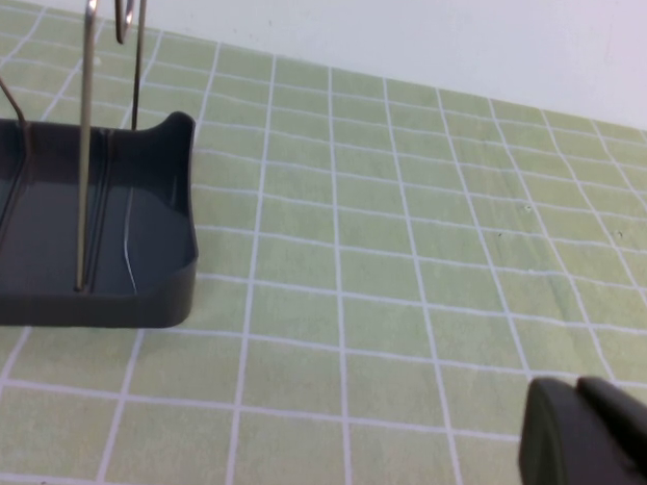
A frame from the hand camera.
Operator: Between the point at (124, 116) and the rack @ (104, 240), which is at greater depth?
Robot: I think the point at (124, 116).
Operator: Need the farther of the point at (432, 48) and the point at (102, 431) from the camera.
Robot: The point at (432, 48) is more distant.
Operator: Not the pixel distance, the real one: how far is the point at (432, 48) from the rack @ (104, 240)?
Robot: Around 35.5 centimetres, point to point.
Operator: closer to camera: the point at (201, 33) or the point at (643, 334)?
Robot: That's the point at (643, 334).
